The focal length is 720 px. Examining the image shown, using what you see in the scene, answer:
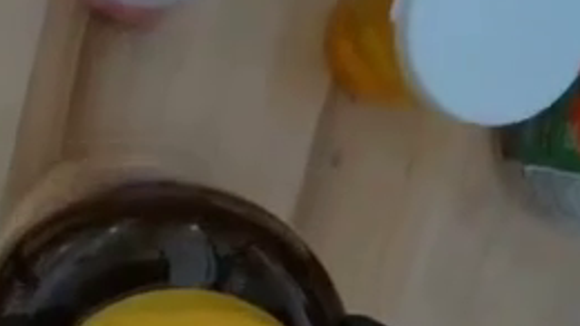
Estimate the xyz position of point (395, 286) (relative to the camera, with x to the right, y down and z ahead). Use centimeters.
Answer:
(3.5, 4.3, 25.9)

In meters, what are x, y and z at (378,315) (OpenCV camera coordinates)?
(0.029, 0.053, 0.258)

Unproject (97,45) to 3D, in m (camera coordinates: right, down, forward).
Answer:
(-0.059, -0.036, 0.218)

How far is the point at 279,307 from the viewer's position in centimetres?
10.8

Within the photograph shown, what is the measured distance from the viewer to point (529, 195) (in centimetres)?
26.9

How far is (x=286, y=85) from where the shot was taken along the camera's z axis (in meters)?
0.239

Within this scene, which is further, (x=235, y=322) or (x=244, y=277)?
(x=244, y=277)

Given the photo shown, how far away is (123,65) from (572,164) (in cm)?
13.3

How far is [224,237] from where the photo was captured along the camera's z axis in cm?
11.1

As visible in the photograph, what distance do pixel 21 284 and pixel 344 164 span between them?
0.155m

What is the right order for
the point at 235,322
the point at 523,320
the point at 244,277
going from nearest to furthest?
1. the point at 235,322
2. the point at 244,277
3. the point at 523,320

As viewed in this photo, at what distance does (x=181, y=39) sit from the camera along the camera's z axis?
227mm

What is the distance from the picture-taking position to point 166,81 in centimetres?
22.6

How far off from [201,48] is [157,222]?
0.128 meters

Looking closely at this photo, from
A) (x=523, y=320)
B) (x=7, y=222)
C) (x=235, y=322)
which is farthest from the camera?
(x=523, y=320)

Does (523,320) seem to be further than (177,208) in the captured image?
Yes

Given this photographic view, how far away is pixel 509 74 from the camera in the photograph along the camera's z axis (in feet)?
0.616

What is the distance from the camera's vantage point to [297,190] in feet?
0.800

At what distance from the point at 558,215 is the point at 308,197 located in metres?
0.079

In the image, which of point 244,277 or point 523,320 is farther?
point 523,320

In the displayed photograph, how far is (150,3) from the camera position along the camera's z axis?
0.161 m

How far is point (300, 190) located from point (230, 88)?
0.041 m

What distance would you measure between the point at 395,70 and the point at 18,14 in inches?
4.32
